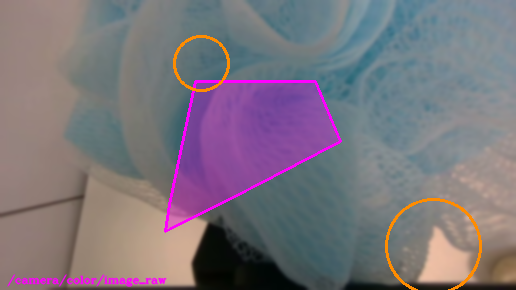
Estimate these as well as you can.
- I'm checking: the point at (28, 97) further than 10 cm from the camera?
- yes
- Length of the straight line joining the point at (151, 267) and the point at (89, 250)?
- around 7.9 cm
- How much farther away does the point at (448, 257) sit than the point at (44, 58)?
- around 3.6 cm
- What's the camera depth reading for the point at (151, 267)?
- around 29.8 cm
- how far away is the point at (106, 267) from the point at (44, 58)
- around 23.3 cm
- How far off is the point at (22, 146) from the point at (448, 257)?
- around 42.4 cm
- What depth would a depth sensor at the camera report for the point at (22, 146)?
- around 22.7 cm
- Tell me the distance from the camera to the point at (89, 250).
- around 30.6 cm
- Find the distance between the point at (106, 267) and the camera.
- around 30.3 cm
